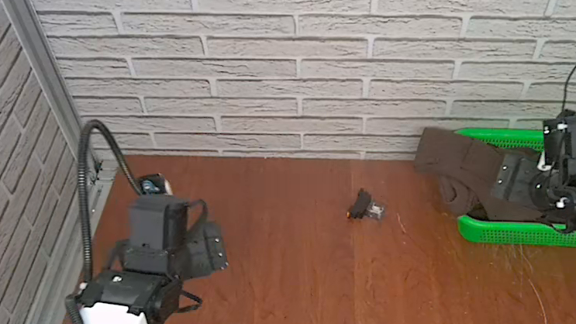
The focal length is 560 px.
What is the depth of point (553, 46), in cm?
106.5
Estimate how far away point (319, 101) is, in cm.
116.0
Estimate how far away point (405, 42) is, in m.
1.061
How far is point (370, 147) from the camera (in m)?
1.251
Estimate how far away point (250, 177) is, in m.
1.229
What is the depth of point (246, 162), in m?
1.254
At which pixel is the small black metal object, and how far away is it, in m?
(363, 207), 1.147 m
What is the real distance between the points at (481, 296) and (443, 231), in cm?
16.4
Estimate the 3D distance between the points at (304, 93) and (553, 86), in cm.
50.5
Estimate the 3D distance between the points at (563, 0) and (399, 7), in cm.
28.9
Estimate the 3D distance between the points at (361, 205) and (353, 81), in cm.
25.2
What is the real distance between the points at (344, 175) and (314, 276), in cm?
27.7
